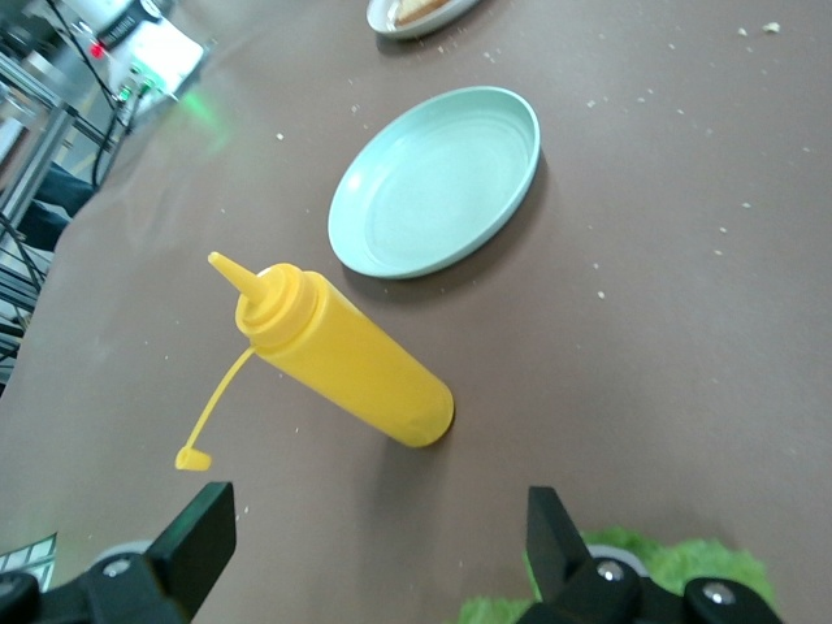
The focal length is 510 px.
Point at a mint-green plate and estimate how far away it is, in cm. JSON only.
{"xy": [443, 176], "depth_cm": 44.1}
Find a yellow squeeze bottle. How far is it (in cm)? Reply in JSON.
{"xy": [302, 325], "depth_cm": 22.0}
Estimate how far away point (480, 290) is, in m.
0.362
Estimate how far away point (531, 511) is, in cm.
14.0
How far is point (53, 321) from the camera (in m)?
0.746
